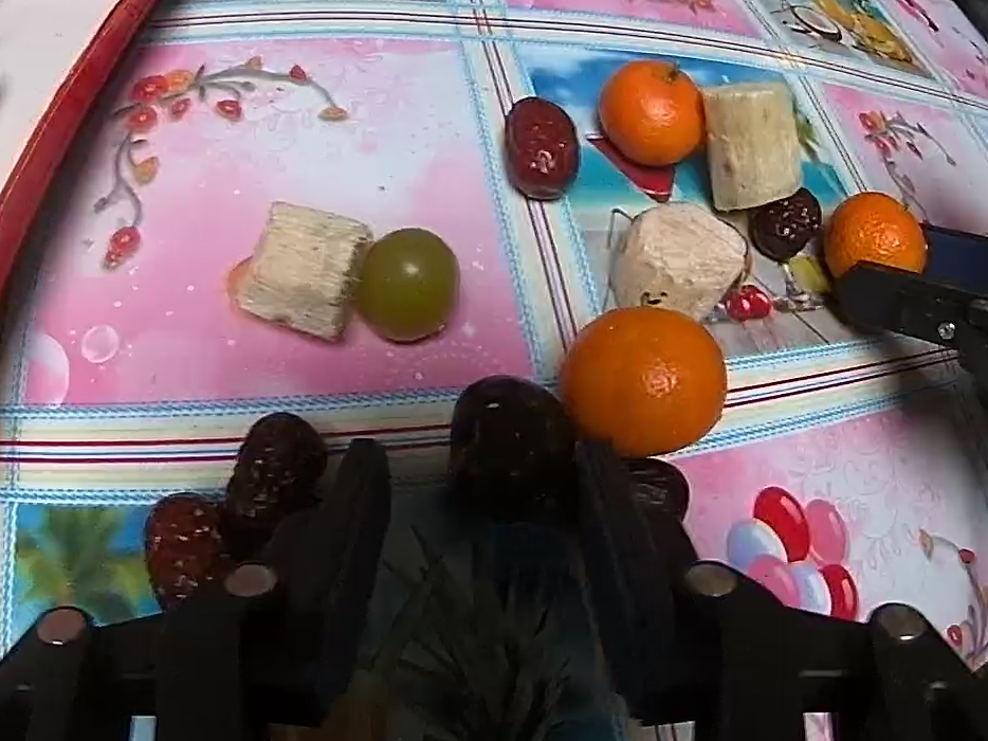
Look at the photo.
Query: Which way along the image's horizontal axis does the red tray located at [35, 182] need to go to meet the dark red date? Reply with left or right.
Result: Right.
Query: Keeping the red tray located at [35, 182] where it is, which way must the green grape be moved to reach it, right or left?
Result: Left.
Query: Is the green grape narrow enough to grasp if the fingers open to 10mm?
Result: No.
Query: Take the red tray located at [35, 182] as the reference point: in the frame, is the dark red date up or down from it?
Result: Down.
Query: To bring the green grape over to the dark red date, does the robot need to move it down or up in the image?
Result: Down.
